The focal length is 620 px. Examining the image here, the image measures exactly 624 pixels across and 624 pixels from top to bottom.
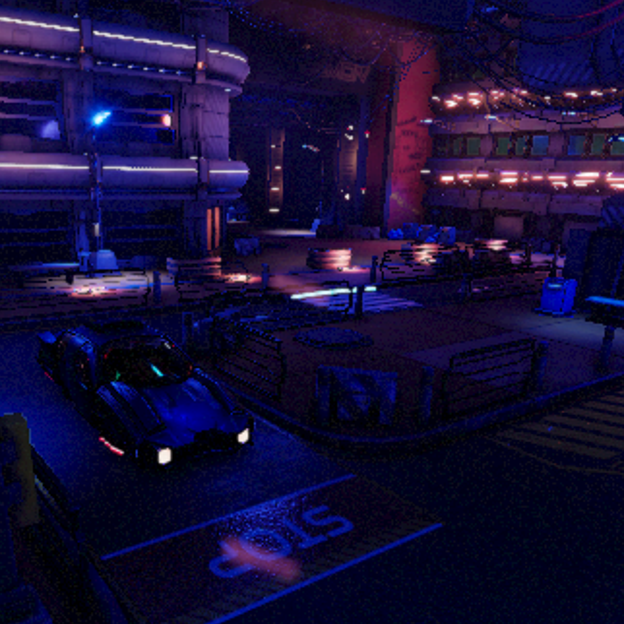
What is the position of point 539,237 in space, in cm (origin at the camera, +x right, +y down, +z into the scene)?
(1415, -431, 4069)

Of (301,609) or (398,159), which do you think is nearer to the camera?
(301,609)

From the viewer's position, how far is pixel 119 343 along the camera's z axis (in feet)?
34.0

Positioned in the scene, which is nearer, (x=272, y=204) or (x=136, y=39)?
(x=136, y=39)

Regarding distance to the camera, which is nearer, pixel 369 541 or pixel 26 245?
pixel 369 541

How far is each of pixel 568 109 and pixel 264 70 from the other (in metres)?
28.4

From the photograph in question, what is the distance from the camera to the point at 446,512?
8579mm

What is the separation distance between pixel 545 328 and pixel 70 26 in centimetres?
1980

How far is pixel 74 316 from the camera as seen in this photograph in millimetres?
18675

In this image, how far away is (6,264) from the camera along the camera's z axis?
24.8m

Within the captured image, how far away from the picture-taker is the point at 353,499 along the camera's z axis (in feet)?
29.0

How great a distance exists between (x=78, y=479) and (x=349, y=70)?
39343 mm

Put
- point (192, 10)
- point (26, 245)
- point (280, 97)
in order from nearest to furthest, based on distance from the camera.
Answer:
point (26, 245)
point (192, 10)
point (280, 97)

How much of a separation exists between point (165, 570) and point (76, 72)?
2304 centimetres

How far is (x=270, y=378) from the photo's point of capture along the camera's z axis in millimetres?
13567

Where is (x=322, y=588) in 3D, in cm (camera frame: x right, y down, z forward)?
(12, 319, 674)

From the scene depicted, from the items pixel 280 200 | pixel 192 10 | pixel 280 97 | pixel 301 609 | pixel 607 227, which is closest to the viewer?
pixel 301 609

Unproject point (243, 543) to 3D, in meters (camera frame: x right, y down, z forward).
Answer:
(-0.88, 2.98, 7.55)

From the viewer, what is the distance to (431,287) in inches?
1074

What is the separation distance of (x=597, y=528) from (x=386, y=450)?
3.44m

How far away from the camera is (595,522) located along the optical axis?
336 inches

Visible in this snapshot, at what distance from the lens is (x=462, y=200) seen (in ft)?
147

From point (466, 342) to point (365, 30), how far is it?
860 inches
